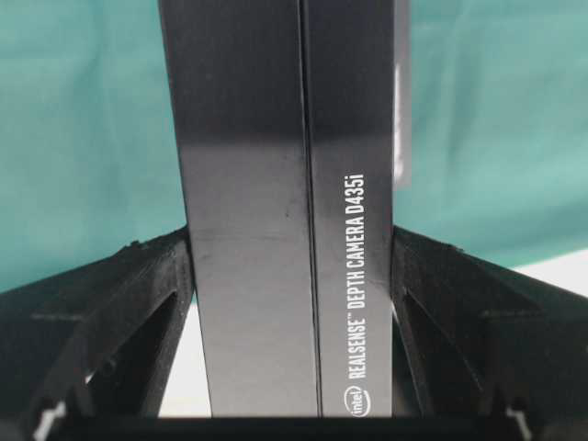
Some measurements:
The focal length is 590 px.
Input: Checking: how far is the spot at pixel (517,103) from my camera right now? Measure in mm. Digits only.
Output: 467
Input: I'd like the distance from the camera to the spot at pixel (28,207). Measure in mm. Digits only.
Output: 427
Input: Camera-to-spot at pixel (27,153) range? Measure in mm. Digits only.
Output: 407
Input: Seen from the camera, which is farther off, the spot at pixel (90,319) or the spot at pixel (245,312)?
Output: spot at pixel (245,312)
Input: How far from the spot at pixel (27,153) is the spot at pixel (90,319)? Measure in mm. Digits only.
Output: 349
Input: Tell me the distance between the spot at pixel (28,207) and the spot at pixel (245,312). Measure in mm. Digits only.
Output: 322
